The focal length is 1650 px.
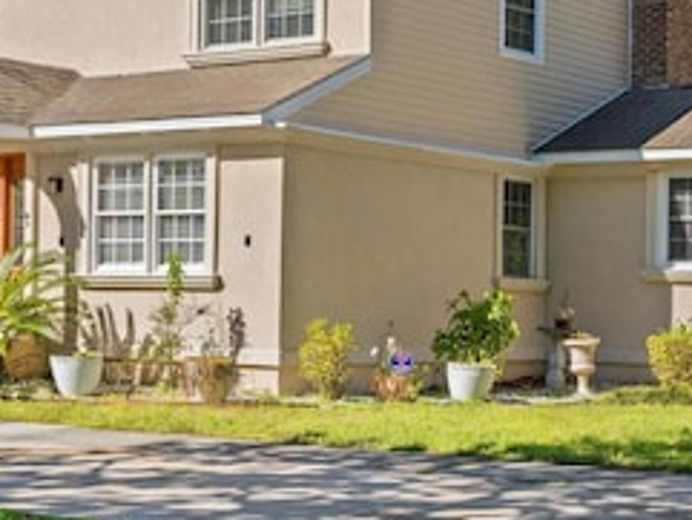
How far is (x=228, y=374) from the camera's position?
19.1 metres

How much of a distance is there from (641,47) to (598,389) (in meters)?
6.18

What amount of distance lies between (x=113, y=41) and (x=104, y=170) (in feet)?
8.69

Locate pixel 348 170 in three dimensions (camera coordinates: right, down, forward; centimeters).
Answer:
(4, -106, 1974)

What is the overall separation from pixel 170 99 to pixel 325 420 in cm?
583

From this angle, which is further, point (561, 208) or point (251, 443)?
point (561, 208)

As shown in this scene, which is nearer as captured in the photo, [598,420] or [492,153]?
[598,420]

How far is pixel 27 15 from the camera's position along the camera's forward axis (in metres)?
23.4

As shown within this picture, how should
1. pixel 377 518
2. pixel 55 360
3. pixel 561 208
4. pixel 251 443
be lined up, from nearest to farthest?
pixel 377 518 → pixel 251 443 → pixel 55 360 → pixel 561 208

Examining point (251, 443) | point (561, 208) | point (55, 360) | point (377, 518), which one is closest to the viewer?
point (377, 518)

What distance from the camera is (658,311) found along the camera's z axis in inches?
859

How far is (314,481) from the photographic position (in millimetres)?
12077

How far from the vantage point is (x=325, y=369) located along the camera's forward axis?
18.4 meters

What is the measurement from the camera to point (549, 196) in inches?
912

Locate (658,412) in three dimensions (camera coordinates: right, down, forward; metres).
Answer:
(3.31, 1.61, 17.28)

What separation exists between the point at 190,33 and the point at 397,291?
4411mm

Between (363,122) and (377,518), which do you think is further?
(363,122)

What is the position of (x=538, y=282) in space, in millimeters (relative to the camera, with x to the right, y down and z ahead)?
(2659, 318, 22668)

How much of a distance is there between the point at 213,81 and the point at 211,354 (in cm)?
346

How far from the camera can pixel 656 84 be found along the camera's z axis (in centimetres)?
2507

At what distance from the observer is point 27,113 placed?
20815 millimetres

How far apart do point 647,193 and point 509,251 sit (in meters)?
2.04

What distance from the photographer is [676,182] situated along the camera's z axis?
2192cm
